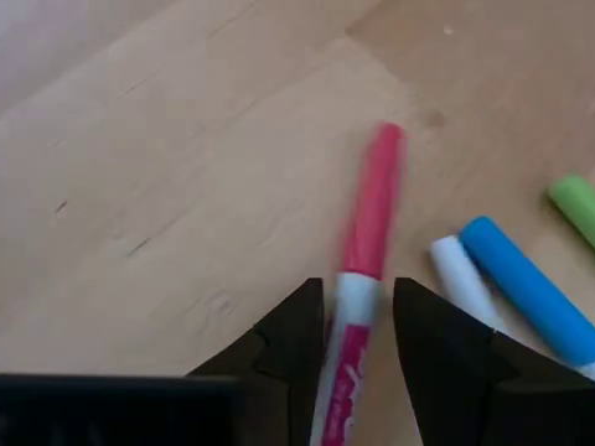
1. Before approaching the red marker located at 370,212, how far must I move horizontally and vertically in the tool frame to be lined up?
Go 0.3 inches right and 0.8 inches up.
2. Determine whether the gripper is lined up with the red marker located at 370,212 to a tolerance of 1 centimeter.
no
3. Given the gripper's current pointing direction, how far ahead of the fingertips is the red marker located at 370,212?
Close to 0.4 inches.
